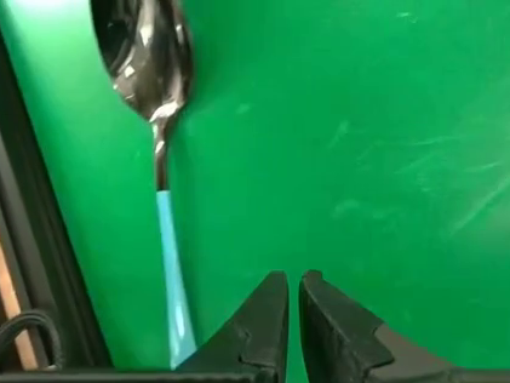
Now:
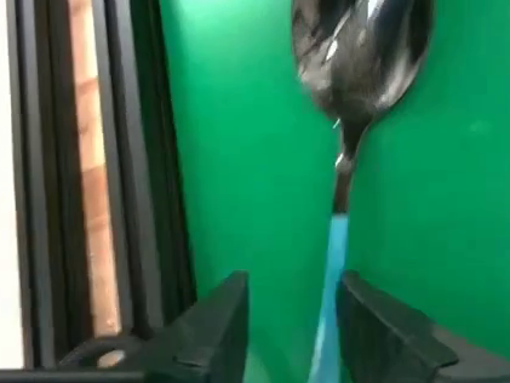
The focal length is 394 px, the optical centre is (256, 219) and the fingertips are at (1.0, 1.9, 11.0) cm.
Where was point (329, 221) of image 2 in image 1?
[155, 197]
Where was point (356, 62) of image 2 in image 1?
[146, 77]
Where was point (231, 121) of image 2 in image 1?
[83, 134]
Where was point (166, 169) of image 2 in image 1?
[38, 187]
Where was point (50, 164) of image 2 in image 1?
out of view
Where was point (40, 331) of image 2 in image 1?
out of view
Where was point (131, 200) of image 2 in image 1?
[14, 213]
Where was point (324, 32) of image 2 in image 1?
[123, 54]
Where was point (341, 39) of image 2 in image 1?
[133, 62]
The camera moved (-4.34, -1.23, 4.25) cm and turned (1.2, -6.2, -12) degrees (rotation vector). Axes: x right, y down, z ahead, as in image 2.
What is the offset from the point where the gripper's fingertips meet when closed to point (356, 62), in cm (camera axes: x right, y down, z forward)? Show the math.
Match in image 1: (146, 77)
Lens distortion: small
With the camera's turn undone = (146, 77) rotated by (-1.2, 6.2, 12) degrees = (221, 74)
Disparity in x = 221 − 356 = -135 px
Pixels from centre = 221 − 256 = -35 px
Depth = (focal length × move right − pixels from centre × move ahead) ÷ disparity = (394 × (-4.34) − (-35) × 4.25) ÷ (-135) = (-1709.96 − (-148.75)) ÷ (-135) = -1561.21 ÷ (-135) = 11.6 cm
Right of the camera = (x − centre x) × depth ÷ focal length = (356 − 256) × 11.6 ÷ 394 = 2.9 cm
Down from the camera = (y − centre y) × depth ÷ focal length = (62 − 219) × 11.6 ÷ 394 = -4.6 cm
From the fingertips = (right, down, depth) − fingertips = (2.9, -4.6, 11.6) − (1.0, 1.9, 11.0) = (1.9, -6.5, 0.6) cm
Between the fingers? no
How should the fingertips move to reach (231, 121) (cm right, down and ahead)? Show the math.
Match in image 1: (83, 134)
Lens distortion: small
With the camera's turn undone = (83, 134) rotated by (-1.2, 6.2, 12) degrees = (151, 117)
Disparity in x = 151 − 231 = -80 px
Pixels from centre = 151 − 256 = -105 px
Depth = (focal length × move right − pixels from centre × move ahead) ÷ disparity = (394 × (-4.34) − (-105) × 4.25) ÷ (-80) = (-1709.96 − (-446.25)) ÷ (-80) = -1263.71 ÷ (-80) = 15.8 cm
Right of the camera = (x − centre x) × depth ÷ focal length = (231 − 256) × 15.8 ÷ 394 = -1.0 cm
Down from the camera = (y − centre y) × depth ÷ focal length = (121 − 219) × 15.8 ÷ 394 = -3.9 cm
From the fingertips = (right, down, depth) − fingertips = (-1.0, -3.9, 15.8) − (1.0, 1.9, 11.0) = (-2.0, -5.8, 4.8) cm
Between the fingers? no
